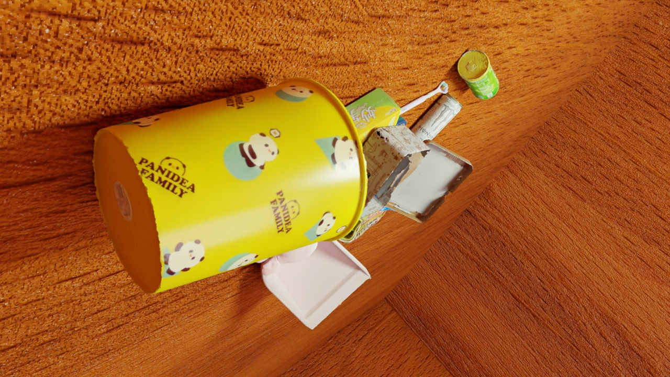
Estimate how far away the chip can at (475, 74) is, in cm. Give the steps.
Edges: (467, 51), (488, 99)
Real size parallel to the image plane ≈ 12.8 cm
Size in pixels = √((488 − 467)² + (99 − 51)²) = 52 px
Focal length ≈ 480 px
Distance = focal length × real size ÷ size in pixels = 480 × 12.8 ÷ 52 = 118.2 cm
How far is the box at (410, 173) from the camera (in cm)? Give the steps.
Edges: (366, 169), (472, 169)
Real size parallel to the image plane ≈ 21.5 cm
Size in pixels = 472 − 366 = 106 px
Distance = focal length × real size ÷ size in pixels = 480 × 21.5 ÷ 106 = 97.4 cm
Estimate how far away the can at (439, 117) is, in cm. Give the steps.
Edges: (454, 98), (418, 138)
Real size parallel to the image plane ≈ 13.6 cm
Size in pixels = √((454 − 418)² + (138 − 98)²) = 54 px
Distance = focal length × real size ÷ size in pixels = 480 × 13.6 ÷ 54 = 120.9 cm
